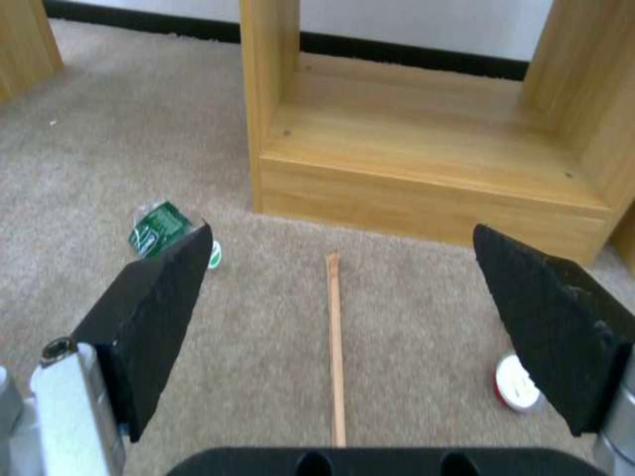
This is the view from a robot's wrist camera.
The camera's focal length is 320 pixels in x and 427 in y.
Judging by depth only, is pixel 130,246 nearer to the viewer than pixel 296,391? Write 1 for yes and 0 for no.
0
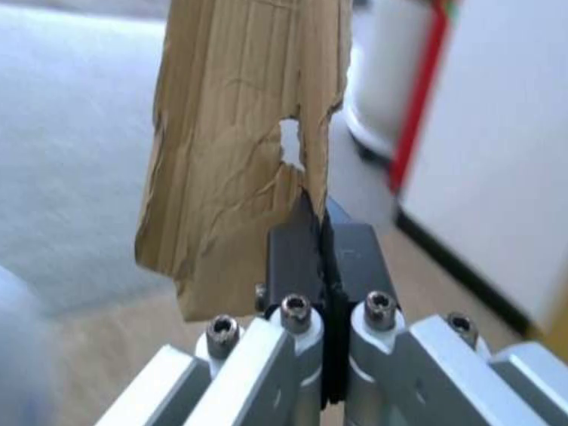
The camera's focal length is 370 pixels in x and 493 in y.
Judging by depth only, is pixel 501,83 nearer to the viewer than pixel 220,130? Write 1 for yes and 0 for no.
0
